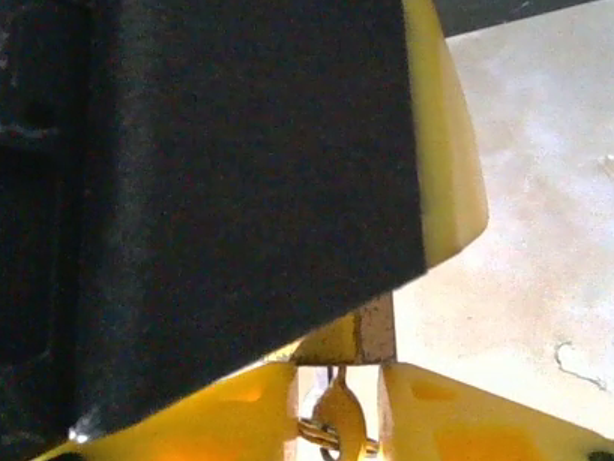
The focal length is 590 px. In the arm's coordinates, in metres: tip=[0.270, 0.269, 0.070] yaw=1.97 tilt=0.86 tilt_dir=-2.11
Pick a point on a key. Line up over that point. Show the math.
Key: at (338, 421)
Where the gripper would land: (339, 391)
Offset right in the picture ≈ 0.003 m
Offset up in the picture ≈ -0.003 m
Picture right, in the arm's axes = (cos(yaw), sin(yaw)) = (cos(1.97), sin(1.97)) = (-0.389, 0.921)
Picture up, in the arm's axes = (-sin(yaw), cos(yaw)) = (-0.921, -0.389)
Move = offset right × picture right + offset up × picture up = 0.003 × (-0.389, 0.921) + (-0.003) × (-0.921, -0.389) = (0.002, 0.004) m
Target = tip + move = (0.270, 0.269) + (0.002, 0.004) = (0.272, 0.273) m
Length of the move = √(0.002² + 0.004²) = 0.004 m
Lined up before moving (within 0.02 m)? 0.004 < 0.02, so yes
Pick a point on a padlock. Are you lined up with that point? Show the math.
Padlock: at (365, 331)
Where the gripper would land: (339, 391)
Offset right in the picture ≈ 0.011 m
Offset up in the picture ≈ 0.010 m
Picture right, in the arm's axes = (cos(yaw), sin(yaw)) = (cos(1.97), sin(1.97)) = (-0.389, 0.921)
Picture up, in the arm's axes = (-sin(yaw), cos(yaw)) = (-0.921, -0.389)
Move = offset right × picture right + offset up × picture up = 0.011 × (-0.389, 0.921) + 0.010 × (-0.921, -0.389) = (-0.013, 0.006) m
Target = tip + move = (0.270, 0.269) + (-0.013, 0.006) = (0.257, 0.275) m
Length of the move = √((-0.013)² + 0.006²) = 0.014 m
Lined up (within 0.02 m)? 0.014 < 0.02, so yes
